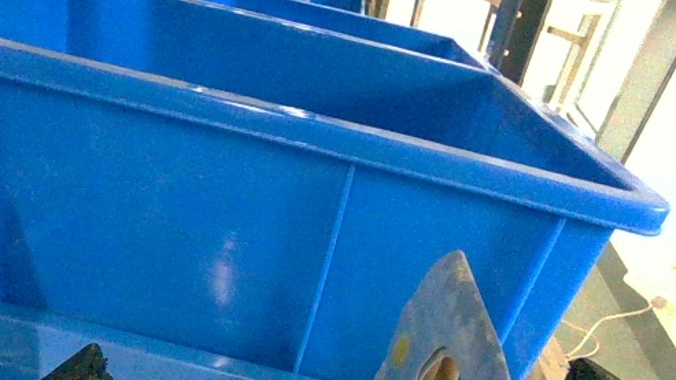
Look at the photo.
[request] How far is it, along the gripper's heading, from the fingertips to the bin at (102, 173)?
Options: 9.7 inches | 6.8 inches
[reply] 6.8 inches
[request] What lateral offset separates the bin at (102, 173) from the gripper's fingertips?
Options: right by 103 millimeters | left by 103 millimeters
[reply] left by 103 millimeters
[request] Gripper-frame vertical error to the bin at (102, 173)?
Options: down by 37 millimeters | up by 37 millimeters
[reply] down by 37 millimeters
